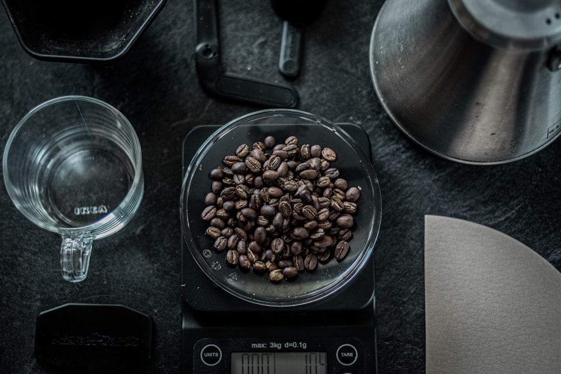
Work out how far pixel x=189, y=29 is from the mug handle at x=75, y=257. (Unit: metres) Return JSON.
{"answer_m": 0.193}
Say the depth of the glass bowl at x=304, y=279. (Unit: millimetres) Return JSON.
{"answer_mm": 536}
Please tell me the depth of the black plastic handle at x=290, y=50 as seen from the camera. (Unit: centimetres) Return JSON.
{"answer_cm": 59.4}
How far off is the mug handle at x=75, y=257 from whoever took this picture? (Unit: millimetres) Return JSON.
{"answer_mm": 527}
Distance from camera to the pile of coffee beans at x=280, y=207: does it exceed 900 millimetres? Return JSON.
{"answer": false}
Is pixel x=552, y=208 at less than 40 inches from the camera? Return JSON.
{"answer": true}
